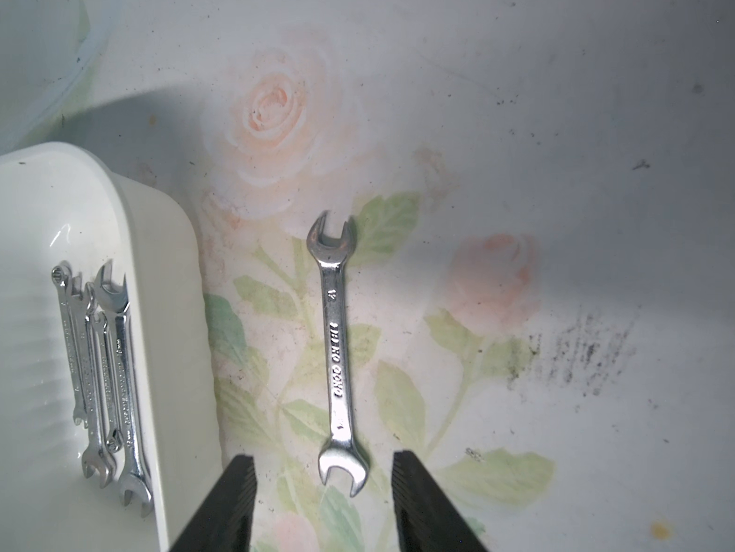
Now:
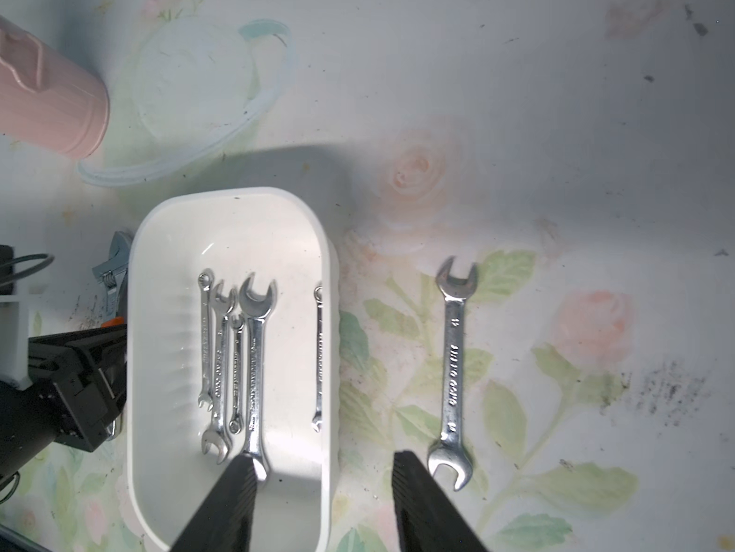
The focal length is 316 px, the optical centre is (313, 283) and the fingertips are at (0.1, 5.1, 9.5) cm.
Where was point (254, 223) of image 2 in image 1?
[87, 197]
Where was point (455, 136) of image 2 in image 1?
[313, 53]
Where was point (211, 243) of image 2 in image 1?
[59, 230]
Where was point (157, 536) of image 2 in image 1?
out of view
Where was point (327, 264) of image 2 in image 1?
[129, 237]
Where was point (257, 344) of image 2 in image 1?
[123, 344]
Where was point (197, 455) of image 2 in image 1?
[80, 480]
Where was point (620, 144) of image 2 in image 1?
[509, 38]
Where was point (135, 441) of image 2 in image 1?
out of view
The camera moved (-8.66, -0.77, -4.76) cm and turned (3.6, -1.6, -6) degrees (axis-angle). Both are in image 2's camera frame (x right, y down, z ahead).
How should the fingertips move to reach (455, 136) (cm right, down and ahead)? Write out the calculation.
Match in image 1: (313, 53)
Lens distortion: small
Corrected for the turn = (313, 53) rotated by (-3.6, 1.6, 6) degrees = (344, 83)
Disparity in x = 344 - 455 = -111 px
Pixels from centre = 344 - 313 = 31 px
Depth = (focal length * move right - pixels from centre * move ahead) / disparity = (316 * (-8.66) - 31 * (-4.76)) / (-111) = (-2736.56 - (-147.56)) / (-111) = -2589 / (-111) = 23.3 cm
Right of the camera ≈ 10.4 cm
Down from the camera ≈ -10.2 cm
From the fingertips = (right, down, depth) - fingertips = (10.4, -10.2, 23.3) - (0.1, 5.1, 9.5) = (10.3, -15.3, 13.8) cm
Would the fingertips close on that exact spot? no
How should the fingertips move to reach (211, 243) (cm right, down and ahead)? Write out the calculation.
Match in image 1: (59, 230)
Lens distortion: small
Corrected for the turn = (59, 230) rotated by (-3.6, 1.6, 6) degrees = (81, 226)
Disparity in x = 81 - 211 = -130 px
Pixels from centre = 81 - 313 = -232 px
Depth = (focal length * move right - pixels from centre * move ahead) / disparity = (316 * (-8.66) - (-232) * (-4.76)) / (-130) = (-2736.56 - 1104.32) / (-130) = -3840.88 / (-130) = 29.5 cm
Right of the camera ≈ -9.6 cm
Down from the camera ≈ -3.5 cm
From the fingertips = (right, down, depth) - fingertips = (-9.6, -3.5, 29.5) - (0.1, 5.1, 9.5) = (-9.7, -8.6, 20.0) cm
Would the fingertips close on that exact spot? no
